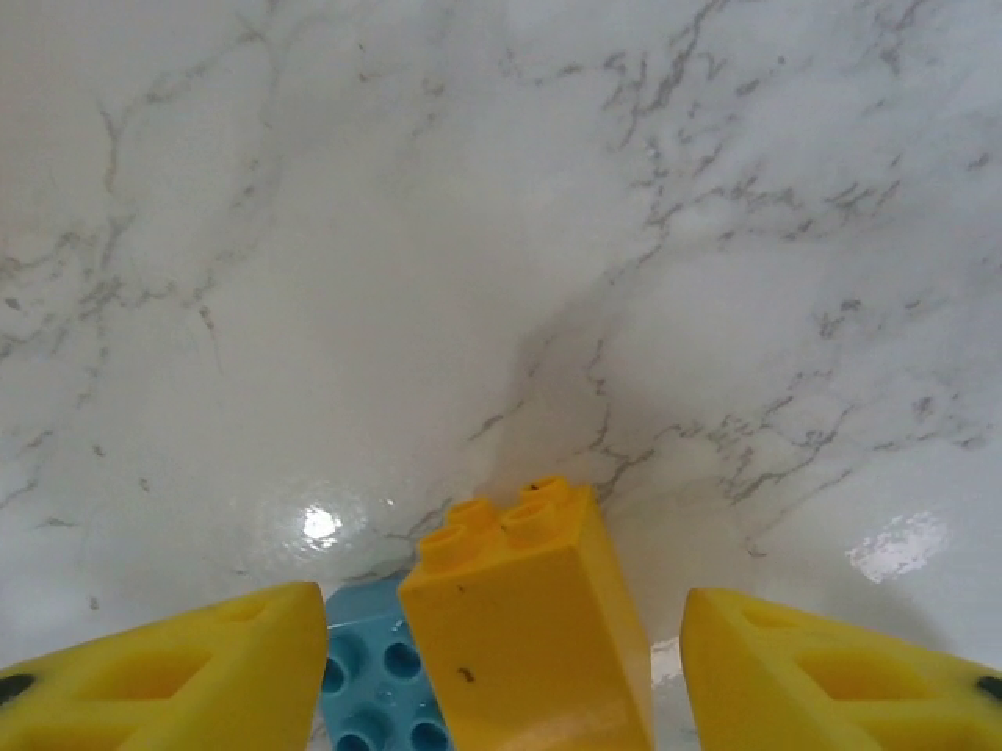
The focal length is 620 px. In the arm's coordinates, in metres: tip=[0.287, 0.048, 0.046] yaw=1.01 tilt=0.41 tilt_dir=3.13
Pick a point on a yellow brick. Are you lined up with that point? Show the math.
Yellow brick: pixel (526, 610)
Going straight down, the gripper lands at: (507, 612)
Gap right in the picture ~ 0.003 m
Gap up in the picture ~ 0.001 m
Picture right, in the arm's axes = (cos(yaw), sin(yaw)) = (cos(1.01), sin(1.01)) = (0.532, 0.847)
Picture up, in the arm's axes = (-sin(yaw), cos(yaw)) = (-0.847, 0.532)
Move = gap right * picture right + gap up * picture up = 0.003 * (0.532, 0.847) + 0.001 * (-0.847, 0.532) = (0.001, 0.003) m
Goal = tip + move = (0.287, 0.048) + (0.001, 0.003) = (0.288, 0.051) m
Distance to move = sqrt(0.001**2 + 0.003**2) = 0.003 m
Lined up (within 0.02 m)? 0.003 < 0.02, so yes
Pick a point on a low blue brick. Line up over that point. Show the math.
Low blue brick: pixel (370, 689)
Going straight down, the gripper lands at: (507, 612)
Gap right in the picture ~ -0.030 m
Gap up in the picture ~ -0.025 m
Picture right, in the arm's axes = (cos(yaw), sin(yaw)) = (cos(1.01), sin(1.01)) = (0.532, 0.847)
Picture up, in the arm's axes = (-sin(yaw), cos(yaw)) = (-0.847, 0.532)
Move = gap right * picture right + gap up * picture up = -0.030 * (0.532, 0.847) + (-0.025) * (-0.847, 0.532) = (0.005, -0.039) m
Goal = tip + move = (0.287, 0.048) + (0.005, -0.039) = (0.292, 0.009) m
Distance to move = sqrt(0.005**2 + (-0.039)**2) = 0.039 m
Lined up to begin with (within 0.02 m)? 0.039 >= 0.02, so no
